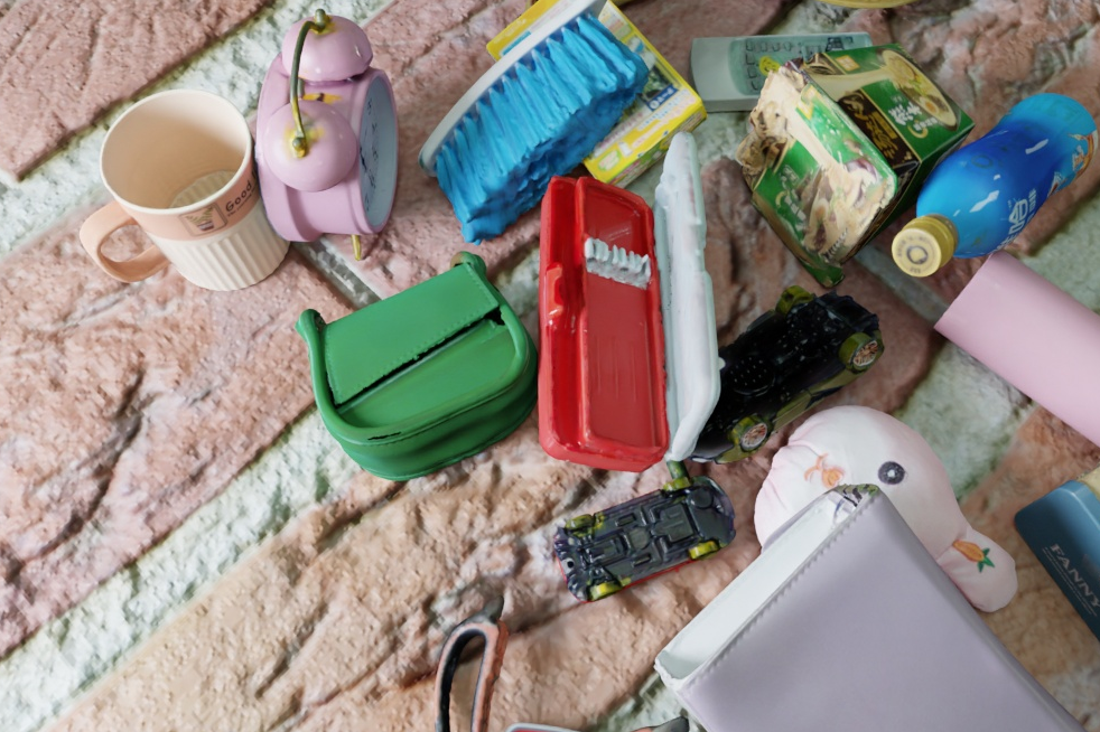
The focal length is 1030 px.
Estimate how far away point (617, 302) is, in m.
0.552
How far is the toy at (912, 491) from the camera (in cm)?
59.8
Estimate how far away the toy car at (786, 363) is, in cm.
63.0
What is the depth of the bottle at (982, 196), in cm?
63.8
